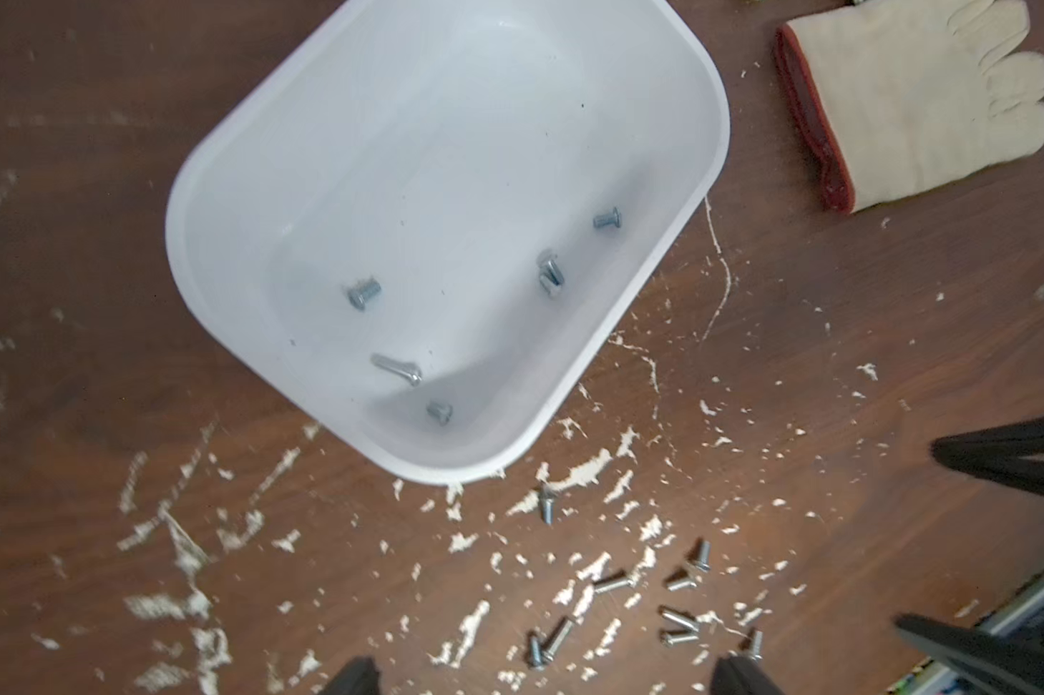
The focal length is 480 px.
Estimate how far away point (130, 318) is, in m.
0.222
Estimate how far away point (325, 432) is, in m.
0.243
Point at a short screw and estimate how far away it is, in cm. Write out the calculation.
Pixel: (403, 368)
Opposite edges: (375, 353), (421, 379)
Apparent span = sqrt((421 - 375)^2 + (379 - 353)^2) = 53 px
Physical span ≈ 2.6 cm
Distance = focal length * physical span / apparent span = 480 * 2.6 / 53 = 23.5 cm
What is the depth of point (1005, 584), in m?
0.374
